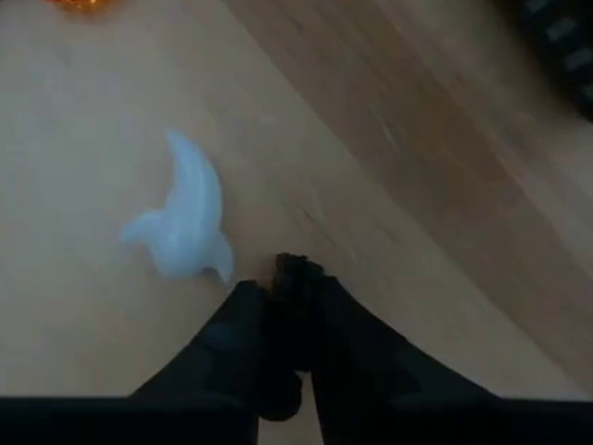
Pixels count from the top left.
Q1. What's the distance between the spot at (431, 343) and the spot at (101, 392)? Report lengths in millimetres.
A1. 73

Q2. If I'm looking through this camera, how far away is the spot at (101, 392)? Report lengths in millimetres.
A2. 100

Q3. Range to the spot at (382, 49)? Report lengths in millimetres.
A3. 101

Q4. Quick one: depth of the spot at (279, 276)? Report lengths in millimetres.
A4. 98

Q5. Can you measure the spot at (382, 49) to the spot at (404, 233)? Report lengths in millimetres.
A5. 39

